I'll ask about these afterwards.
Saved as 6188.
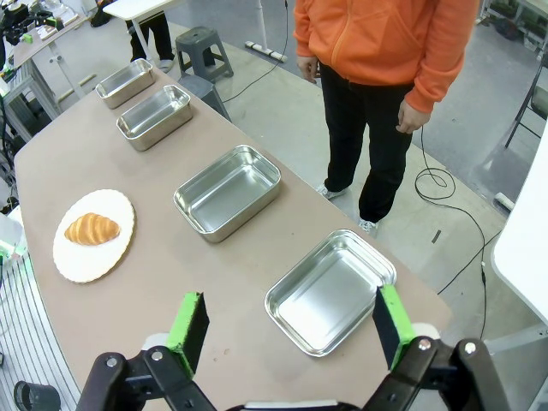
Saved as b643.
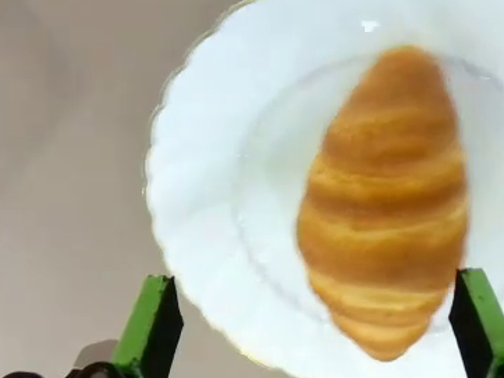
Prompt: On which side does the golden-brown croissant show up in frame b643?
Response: right

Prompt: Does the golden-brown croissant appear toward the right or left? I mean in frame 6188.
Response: left

